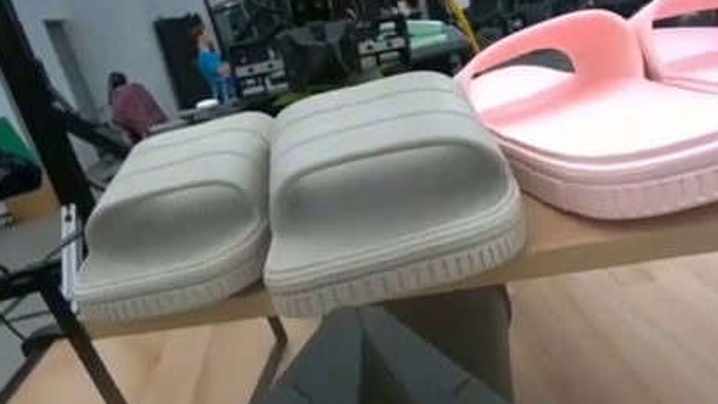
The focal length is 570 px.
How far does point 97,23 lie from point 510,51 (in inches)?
202.27

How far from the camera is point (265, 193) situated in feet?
0.881

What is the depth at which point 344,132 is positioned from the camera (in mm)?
245

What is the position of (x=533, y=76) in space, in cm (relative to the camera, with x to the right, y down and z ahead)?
(10.8, -7.8, 37.0)

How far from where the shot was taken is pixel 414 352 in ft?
0.273

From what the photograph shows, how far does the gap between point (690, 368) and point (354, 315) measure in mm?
328

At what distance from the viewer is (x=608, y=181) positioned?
0.726 feet

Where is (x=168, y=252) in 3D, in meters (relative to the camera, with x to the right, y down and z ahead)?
(-0.085, 0.023, 0.247)

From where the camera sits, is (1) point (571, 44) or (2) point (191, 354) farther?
(2) point (191, 354)

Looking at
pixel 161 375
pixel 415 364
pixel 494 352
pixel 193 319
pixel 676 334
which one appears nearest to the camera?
pixel 415 364

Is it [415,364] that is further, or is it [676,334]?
[676,334]

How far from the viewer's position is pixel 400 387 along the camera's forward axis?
0.074m

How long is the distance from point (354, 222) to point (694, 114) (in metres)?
0.138

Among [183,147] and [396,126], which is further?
[183,147]

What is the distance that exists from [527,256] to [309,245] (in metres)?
0.086

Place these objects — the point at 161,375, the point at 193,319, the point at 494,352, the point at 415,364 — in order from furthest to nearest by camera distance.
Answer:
the point at 161,375 > the point at 494,352 > the point at 193,319 > the point at 415,364

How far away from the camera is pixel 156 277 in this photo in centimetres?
23.0

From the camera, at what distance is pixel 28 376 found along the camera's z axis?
1.782 ft

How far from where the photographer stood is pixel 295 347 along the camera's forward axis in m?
0.477

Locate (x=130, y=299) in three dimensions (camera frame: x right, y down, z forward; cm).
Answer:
(-9.7, 4.1, 23.0)

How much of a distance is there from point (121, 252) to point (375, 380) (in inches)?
8.22

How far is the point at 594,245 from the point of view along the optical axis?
0.738 ft

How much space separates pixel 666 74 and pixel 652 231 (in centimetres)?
13.0
